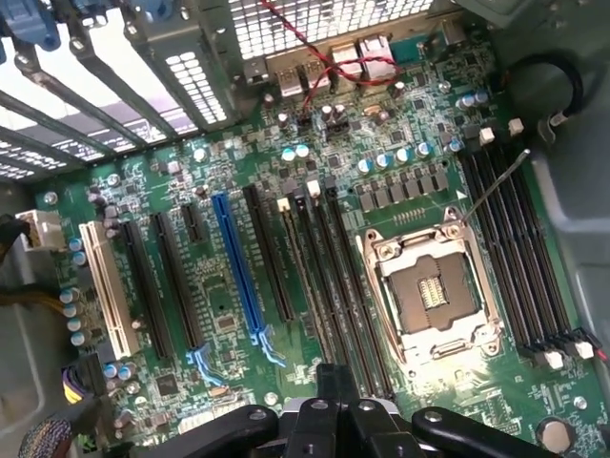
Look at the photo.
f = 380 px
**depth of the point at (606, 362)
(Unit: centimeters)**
23.4 centimetres

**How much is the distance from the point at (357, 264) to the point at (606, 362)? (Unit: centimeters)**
16.8 centimetres

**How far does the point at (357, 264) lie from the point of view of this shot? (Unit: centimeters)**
24.6 centimetres

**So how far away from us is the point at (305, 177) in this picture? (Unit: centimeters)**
24.8 centimetres

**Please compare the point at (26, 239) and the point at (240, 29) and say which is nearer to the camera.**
the point at (240, 29)

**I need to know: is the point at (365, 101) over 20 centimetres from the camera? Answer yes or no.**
yes

